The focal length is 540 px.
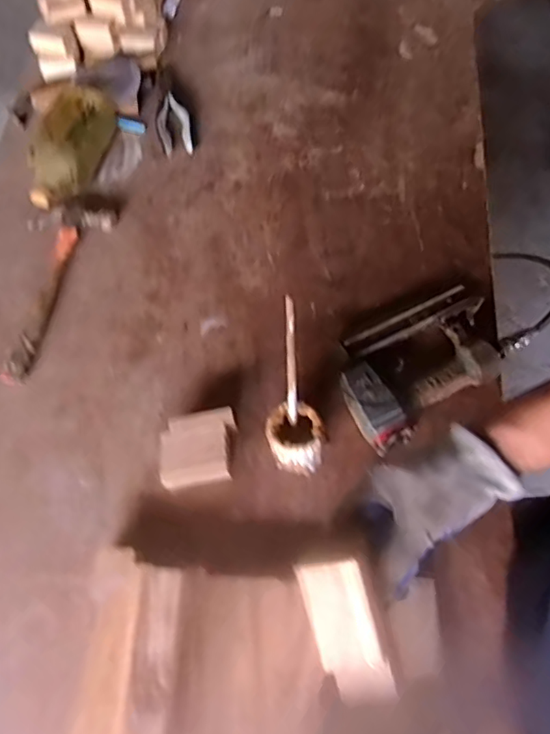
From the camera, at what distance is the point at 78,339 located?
77.6 centimetres

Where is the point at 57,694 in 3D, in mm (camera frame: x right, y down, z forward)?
(-235, 353, 577)

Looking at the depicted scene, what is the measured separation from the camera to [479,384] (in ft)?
2.303

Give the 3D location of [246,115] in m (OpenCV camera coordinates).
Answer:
(-0.048, -0.427, 0.918)

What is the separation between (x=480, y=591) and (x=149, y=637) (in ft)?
1.205

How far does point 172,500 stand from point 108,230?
432mm

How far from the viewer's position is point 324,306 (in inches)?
30.46

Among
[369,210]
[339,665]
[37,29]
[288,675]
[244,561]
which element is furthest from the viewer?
[37,29]

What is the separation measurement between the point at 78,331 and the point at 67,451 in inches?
6.94

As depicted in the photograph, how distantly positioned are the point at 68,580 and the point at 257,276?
47.9 cm

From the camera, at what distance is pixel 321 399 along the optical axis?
0.740m

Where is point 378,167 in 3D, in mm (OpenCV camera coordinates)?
(166, -318, 865)

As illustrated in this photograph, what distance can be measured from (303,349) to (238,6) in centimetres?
68.7

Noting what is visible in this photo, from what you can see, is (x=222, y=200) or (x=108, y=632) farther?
(x=222, y=200)

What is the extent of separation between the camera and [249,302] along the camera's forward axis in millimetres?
792

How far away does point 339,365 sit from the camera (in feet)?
2.353

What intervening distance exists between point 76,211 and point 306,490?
0.546 meters

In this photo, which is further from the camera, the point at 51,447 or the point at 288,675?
the point at 51,447

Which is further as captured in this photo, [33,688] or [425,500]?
[33,688]

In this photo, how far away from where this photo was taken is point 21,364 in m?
0.750

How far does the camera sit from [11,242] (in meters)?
0.858

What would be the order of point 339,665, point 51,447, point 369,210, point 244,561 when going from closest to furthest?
1. point 339,665
2. point 244,561
3. point 51,447
4. point 369,210

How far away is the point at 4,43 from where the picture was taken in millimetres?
2130
